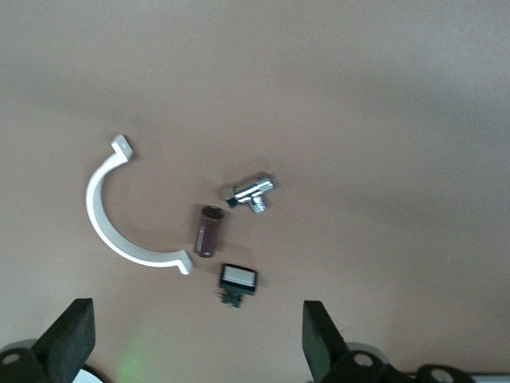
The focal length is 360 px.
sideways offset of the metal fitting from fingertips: Right by 46 millimeters.
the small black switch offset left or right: Right by 30 millimeters.
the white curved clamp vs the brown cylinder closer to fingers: The brown cylinder.
